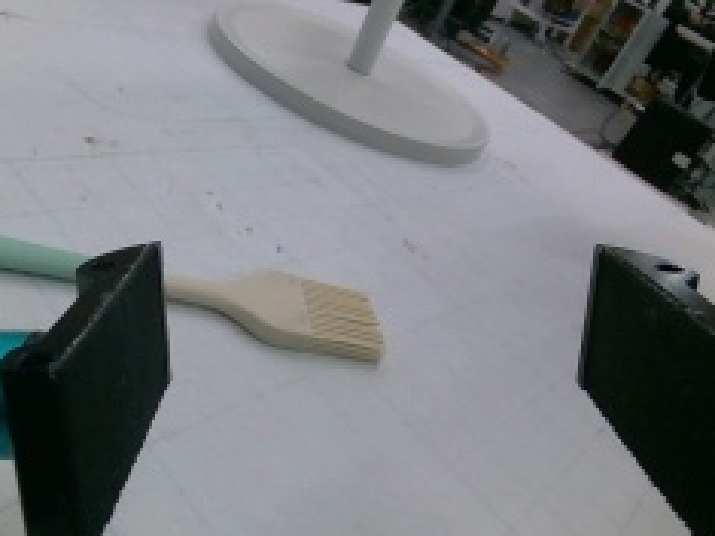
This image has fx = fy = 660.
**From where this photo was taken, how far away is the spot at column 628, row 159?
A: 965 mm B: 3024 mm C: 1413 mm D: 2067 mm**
B

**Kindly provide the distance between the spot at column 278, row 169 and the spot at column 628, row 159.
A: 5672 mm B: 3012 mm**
B

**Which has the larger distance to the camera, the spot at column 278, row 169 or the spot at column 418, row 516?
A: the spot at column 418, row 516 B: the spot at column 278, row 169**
B

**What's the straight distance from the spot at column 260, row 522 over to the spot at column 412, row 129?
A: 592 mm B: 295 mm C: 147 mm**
B

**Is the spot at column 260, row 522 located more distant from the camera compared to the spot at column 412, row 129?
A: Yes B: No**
B

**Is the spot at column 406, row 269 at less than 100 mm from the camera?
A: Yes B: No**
B

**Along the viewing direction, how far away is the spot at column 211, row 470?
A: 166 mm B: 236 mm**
A

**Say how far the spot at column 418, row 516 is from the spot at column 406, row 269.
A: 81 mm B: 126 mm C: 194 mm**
B

